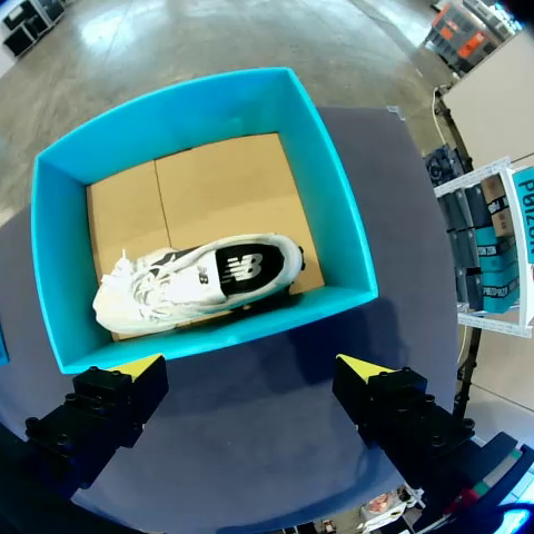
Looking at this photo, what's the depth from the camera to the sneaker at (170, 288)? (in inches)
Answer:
approximately 9.5 in
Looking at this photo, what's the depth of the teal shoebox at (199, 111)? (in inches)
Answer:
approximately 10.2 in
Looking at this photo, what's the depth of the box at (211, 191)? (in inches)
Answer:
approximately 13.4 in
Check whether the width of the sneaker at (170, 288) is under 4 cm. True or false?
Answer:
false
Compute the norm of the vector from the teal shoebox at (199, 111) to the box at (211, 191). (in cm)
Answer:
approximately 12.6 cm
